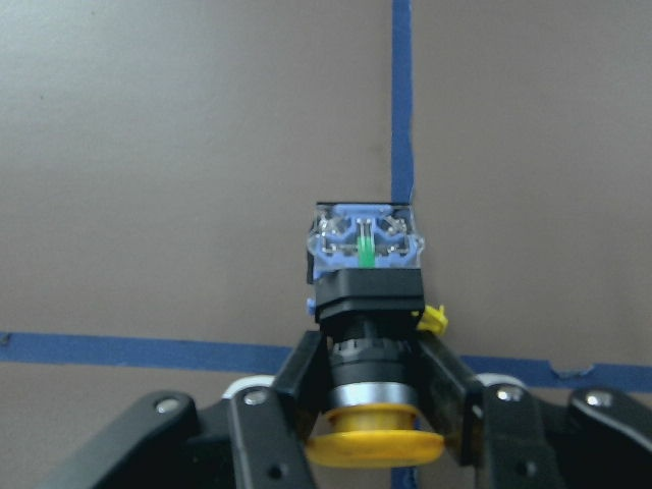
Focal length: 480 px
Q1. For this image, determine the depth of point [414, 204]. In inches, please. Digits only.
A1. 7.6

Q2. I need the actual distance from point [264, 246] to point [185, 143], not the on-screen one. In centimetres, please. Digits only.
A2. 5.8

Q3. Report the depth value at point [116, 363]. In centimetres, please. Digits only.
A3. 16.1

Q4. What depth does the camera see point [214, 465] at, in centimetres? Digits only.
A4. 8.1

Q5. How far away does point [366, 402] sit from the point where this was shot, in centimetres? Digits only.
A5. 12.1

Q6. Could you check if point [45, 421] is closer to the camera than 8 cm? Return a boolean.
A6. False

